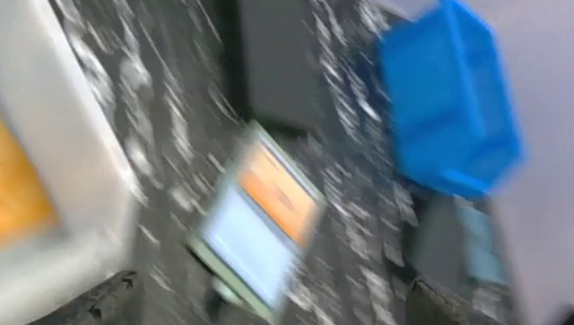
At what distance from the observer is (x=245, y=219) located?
0.493 metres

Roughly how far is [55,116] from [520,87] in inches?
31.84

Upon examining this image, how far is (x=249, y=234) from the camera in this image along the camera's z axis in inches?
19.33

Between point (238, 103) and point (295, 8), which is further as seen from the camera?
point (295, 8)

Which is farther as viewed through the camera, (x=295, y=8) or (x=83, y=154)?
(x=295, y=8)

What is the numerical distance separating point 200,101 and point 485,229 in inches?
20.24

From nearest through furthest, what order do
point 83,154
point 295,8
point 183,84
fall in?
point 83,154 → point 183,84 → point 295,8

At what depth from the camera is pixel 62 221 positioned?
0.366 m

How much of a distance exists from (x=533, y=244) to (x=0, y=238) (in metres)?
0.822

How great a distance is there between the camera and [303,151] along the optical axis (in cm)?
60.6

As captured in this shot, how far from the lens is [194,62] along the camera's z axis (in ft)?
1.720

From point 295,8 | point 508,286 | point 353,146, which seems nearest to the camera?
point 295,8

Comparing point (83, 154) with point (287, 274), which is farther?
point (287, 274)

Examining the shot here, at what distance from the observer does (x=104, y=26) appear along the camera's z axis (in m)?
0.462

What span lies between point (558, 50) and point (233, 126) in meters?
0.629

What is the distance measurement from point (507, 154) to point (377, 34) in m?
0.245

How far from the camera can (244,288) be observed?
470mm

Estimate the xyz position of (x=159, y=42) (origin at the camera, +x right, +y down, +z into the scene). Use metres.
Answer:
(-0.110, -0.103, 0.501)

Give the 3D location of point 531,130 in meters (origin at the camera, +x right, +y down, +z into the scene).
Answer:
(0.397, -0.050, 0.936)

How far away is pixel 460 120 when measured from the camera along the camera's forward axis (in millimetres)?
681

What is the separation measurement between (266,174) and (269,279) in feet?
0.329

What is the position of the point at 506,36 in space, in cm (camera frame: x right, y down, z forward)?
(36.6, -20.9, 97.4)

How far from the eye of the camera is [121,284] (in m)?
0.127
